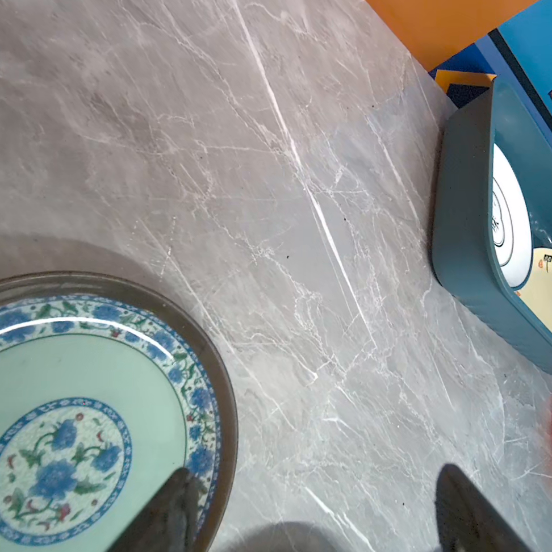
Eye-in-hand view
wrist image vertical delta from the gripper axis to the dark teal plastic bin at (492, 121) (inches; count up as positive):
1.7
